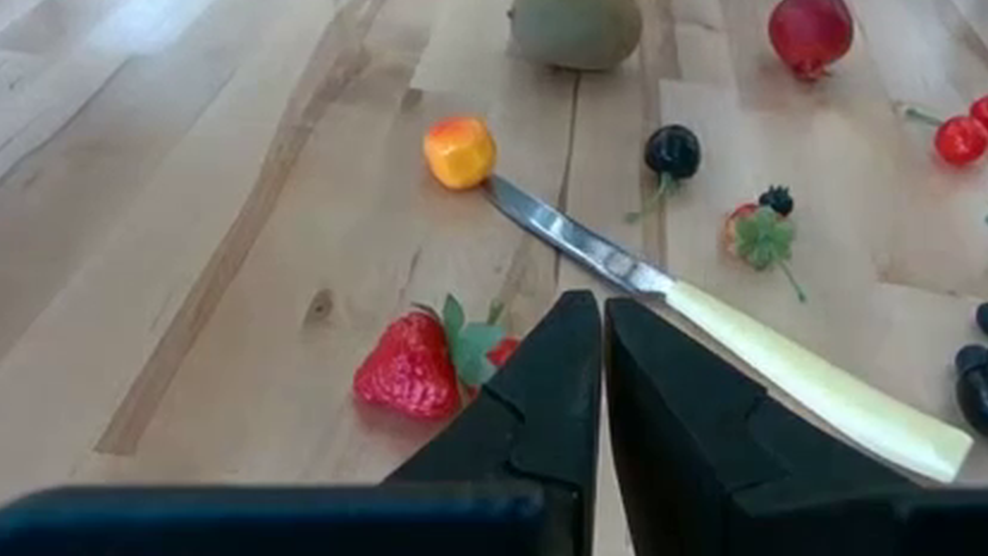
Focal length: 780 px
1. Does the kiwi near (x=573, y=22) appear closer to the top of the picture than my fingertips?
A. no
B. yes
B.
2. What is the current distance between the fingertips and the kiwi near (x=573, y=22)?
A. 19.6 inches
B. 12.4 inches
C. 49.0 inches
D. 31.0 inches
B.
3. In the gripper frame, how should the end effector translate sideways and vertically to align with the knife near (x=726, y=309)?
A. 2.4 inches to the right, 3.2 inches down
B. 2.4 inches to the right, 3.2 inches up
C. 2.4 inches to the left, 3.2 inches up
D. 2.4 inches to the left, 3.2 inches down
A.
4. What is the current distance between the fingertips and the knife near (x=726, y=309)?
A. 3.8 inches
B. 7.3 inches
B.
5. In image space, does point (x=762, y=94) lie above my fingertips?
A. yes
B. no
A.
